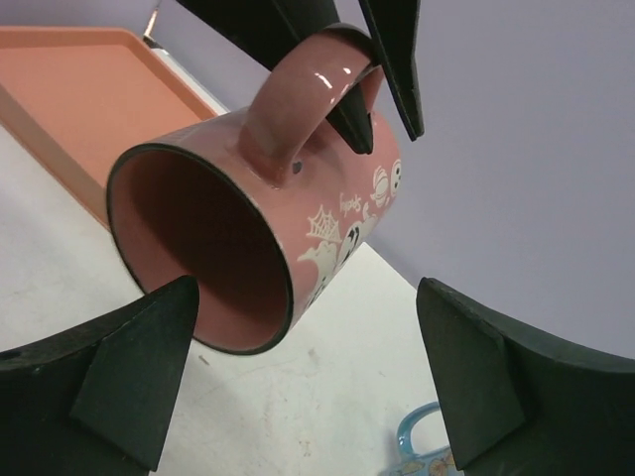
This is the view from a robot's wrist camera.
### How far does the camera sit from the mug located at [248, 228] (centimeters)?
19.8cm from the camera.

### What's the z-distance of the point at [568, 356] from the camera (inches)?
Its depth is about 2.9in.

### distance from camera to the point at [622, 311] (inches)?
Approximately 21.8in.

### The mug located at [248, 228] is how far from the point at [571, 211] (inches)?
Close to 19.8in.

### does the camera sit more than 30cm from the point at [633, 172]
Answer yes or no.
Yes

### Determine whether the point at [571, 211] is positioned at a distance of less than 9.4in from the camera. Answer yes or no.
No

